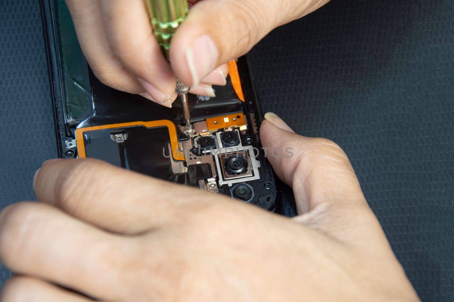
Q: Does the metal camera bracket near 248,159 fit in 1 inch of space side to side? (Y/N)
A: Y
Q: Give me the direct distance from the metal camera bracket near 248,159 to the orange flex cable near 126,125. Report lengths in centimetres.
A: ~4.1 centimetres
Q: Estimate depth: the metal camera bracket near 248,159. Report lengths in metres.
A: It's roughly 0.206 metres from the lens.
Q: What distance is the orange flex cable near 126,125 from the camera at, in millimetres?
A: 208 millimetres or so.
